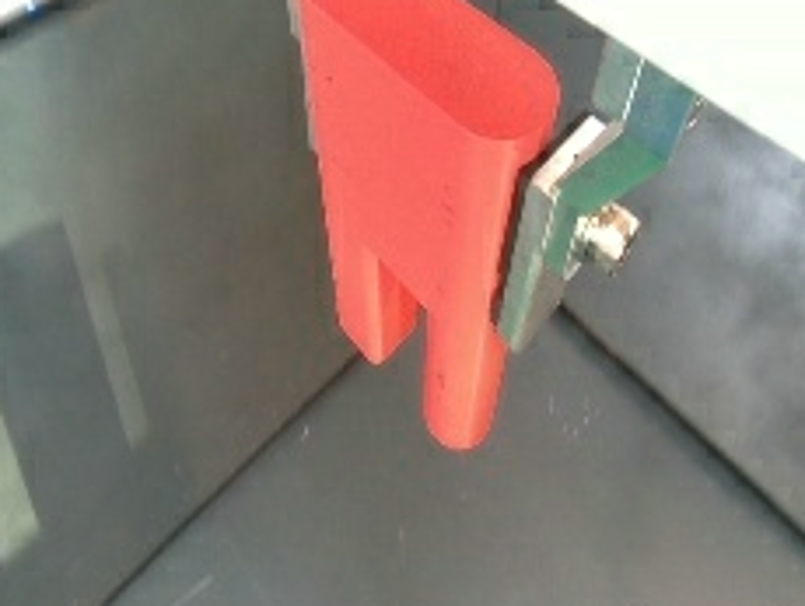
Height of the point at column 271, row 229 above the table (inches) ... 2.8
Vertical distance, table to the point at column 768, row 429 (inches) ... 1.1
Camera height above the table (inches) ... 12.7
